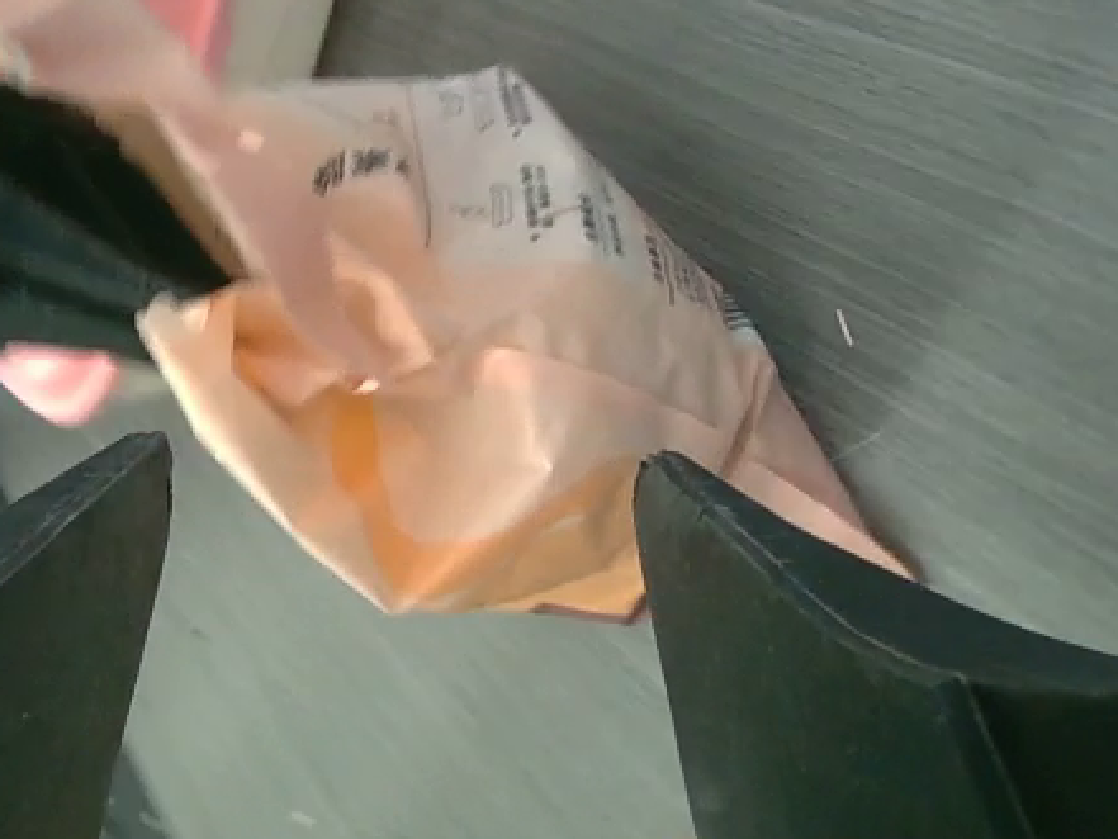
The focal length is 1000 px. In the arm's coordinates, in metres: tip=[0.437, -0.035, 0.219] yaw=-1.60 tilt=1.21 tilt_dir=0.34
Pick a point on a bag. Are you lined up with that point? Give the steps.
Bag: at (460, 335)
Going straight down, the gripper lands at: (885, 505)
Error right in the image ≈ -0.055 m
Error up in the image ≈ 0.039 m
Image right, in the arm's axes = (cos(yaw), sin(yaw)) = (cos(-1.60), sin(-1.60)) = (-0.029, -1.000)
Image up, in the arm's axes = (-sin(yaw), cos(yaw)) = (1.000, -0.029)
Move = error right × image right + error up × image up = -0.055 × (-0.029, -1.000) + 0.039 × (1.000, -0.029) = (0.041, 0.054) m
Goal = tip + move = (0.437, -0.035) + (0.041, 0.054) = (0.478, 0.019) m
Distance to move = √(0.041² + 0.054²) = 0.068 m
Lined up (within 0.02 m)? 0.068 ≥ 0.02, so no
